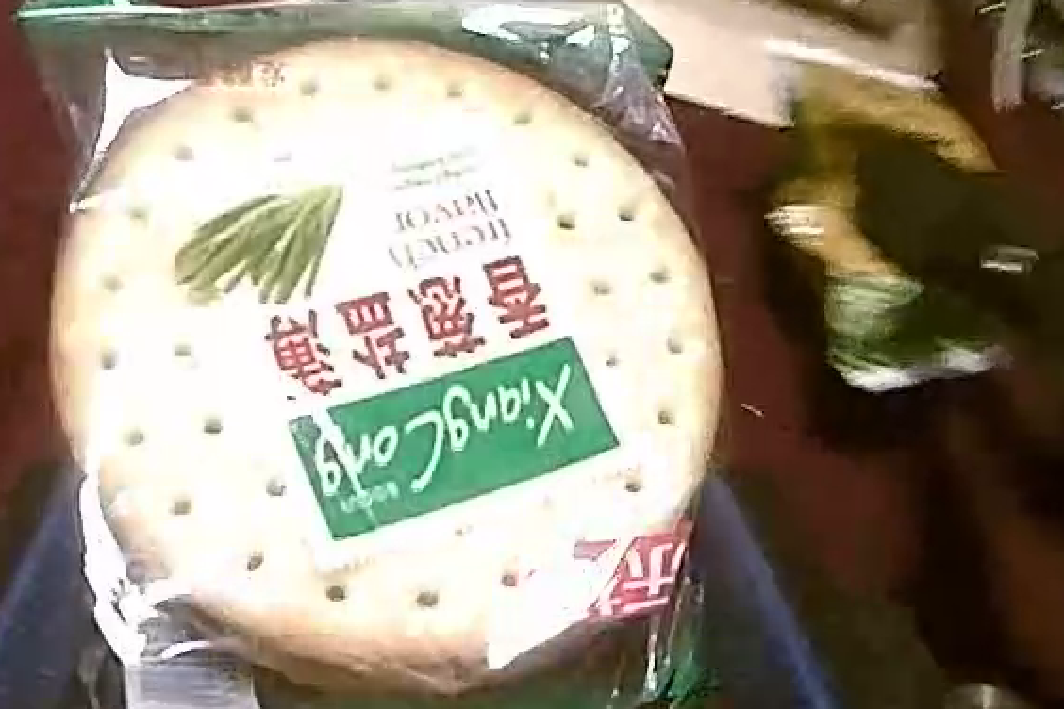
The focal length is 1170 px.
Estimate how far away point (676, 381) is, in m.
0.12
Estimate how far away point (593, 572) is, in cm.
10.8
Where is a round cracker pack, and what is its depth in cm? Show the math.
Pixel: (385, 321)
Endpoints: (51, 363), (719, 363)
Size in pixels = 719 − 51 = 668 px
Real size ≈ 6.9 cm
Depth = focal length × real size / size in pixels = 1170 × 6.9 / 668 = 12.1 cm
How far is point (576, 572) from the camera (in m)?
0.11
